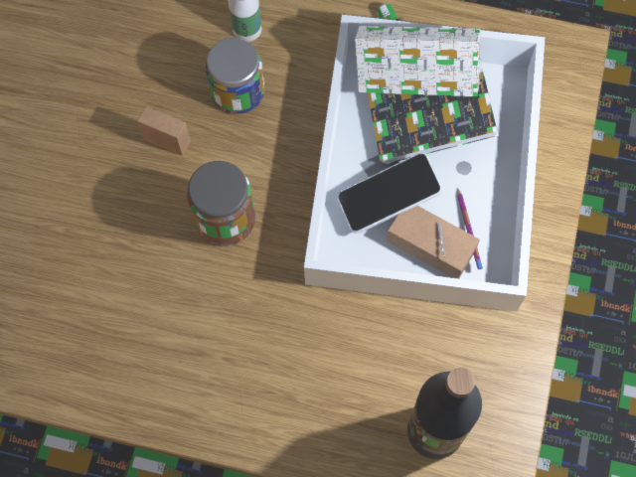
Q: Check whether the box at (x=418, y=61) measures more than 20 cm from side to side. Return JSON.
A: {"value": false}
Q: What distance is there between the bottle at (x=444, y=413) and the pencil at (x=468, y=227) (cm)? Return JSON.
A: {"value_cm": 37}
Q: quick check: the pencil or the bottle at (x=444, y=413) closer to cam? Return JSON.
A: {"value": "bottle"}
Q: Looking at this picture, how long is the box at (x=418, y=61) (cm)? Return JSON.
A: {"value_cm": 17}
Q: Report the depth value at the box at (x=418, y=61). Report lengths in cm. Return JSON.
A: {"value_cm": 149}
